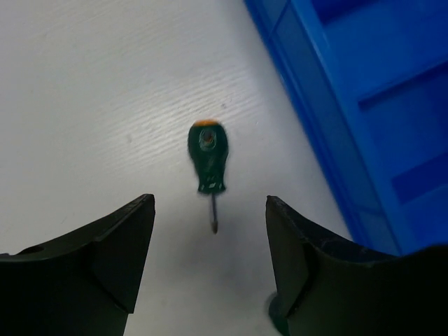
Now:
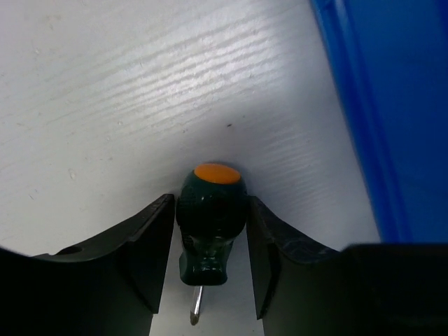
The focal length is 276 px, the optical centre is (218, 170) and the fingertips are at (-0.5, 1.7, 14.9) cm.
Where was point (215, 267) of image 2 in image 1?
[216, 182]
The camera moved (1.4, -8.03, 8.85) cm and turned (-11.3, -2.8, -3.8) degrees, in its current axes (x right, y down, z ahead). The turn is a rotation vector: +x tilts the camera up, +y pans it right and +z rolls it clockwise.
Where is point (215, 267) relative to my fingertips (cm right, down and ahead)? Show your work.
Same point in image 1: (216, 182)
Lens distortion: small
Without the rotation = (216, 182) rotated by (11.3, 2.8, 3.8) degrees = (231, 128)
Disparity in y = 128 - 267 = -139 px
Pixels from centre = 128 - 170 = -42 px
Depth = (focal length * move down - pixels from centre * move ahead) / disparity = (276 * (-8.03) - (-42) * 8.85) / (-139) = (-2216.28 - (-371.7)) / (-139) = -1844.58 / (-139) = 13.3 cm
Right of the camera = (x - centre x) * depth / focal length = (215 - 218) * 13.3 / 276 = -0.1 cm
Down from the camera = (y - centre y) * depth / focal length = (267 - 170) * 13.3 / 276 = 4.7 cm
Offset = (right, down, depth) - fingertips = (-0.1, 4.7, 13.3) - (-0.5, 1.7, 14.9) = (0.4, 3.0, -1.6) cm
Is that point where the fingertips would close? maybe
